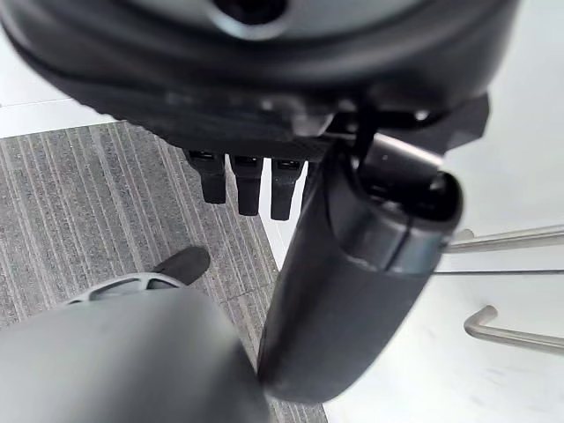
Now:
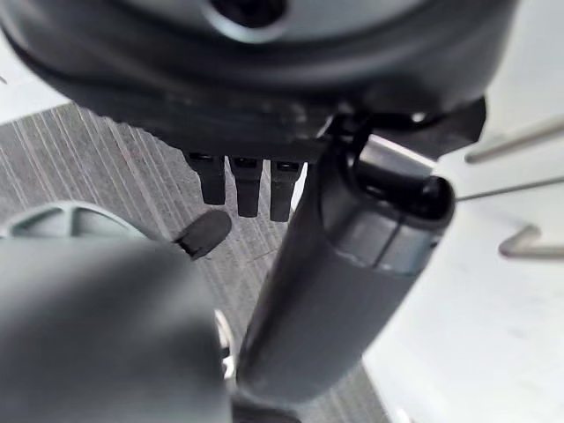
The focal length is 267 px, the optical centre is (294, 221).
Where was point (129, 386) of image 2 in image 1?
out of view
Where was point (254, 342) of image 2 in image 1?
on the gripper
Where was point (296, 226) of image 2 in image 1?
on the gripper
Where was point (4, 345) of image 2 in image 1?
out of view
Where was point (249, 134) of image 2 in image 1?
on the gripper
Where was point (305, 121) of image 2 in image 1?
on the gripper
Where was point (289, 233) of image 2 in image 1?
on the gripper
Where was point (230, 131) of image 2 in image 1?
on the gripper
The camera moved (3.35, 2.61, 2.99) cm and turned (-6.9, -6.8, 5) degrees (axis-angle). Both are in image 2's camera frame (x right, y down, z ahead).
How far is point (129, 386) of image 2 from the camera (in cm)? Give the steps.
Same point in image 1: out of view, so can't triangulate
Depth by eye: about 8.0 cm
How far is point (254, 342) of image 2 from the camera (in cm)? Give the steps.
Same point in image 1: it moves with the camera, so can't triangulate
Depth by eye: about 8.5 cm
